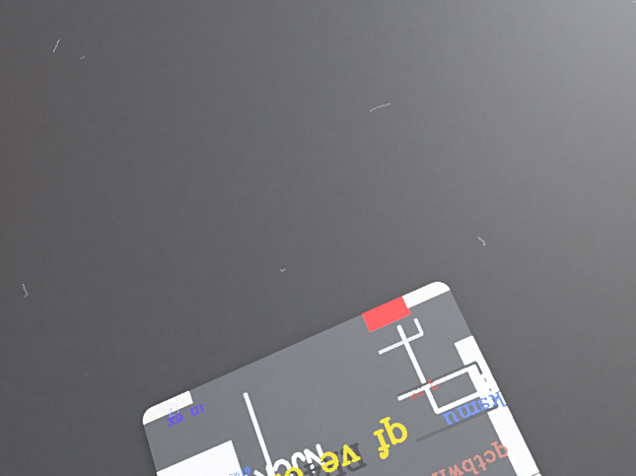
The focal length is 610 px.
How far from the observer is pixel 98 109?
7.52 inches

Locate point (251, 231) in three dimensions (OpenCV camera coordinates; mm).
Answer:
(-18, -2, 168)

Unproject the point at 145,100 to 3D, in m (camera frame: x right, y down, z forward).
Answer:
(-0.053, -0.042, 0.188)

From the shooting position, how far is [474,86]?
167 mm

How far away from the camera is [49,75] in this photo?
0.653 ft

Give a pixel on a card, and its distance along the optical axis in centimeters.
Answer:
(351,421), 14.7 centimeters

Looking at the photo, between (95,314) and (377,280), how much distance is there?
80 millimetres

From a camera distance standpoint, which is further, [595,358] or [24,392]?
[24,392]

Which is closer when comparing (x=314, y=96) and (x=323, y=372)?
(x=323, y=372)

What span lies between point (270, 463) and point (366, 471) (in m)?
0.02

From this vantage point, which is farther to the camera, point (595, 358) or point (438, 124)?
point (438, 124)

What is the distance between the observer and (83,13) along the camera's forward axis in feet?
0.67

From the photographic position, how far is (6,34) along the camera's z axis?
0.683 ft

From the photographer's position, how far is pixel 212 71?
0.19 metres

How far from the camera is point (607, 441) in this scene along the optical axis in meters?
0.14

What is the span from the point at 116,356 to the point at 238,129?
72mm

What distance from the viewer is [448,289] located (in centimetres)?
15.2

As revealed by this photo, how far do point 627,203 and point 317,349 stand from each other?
0.09 metres
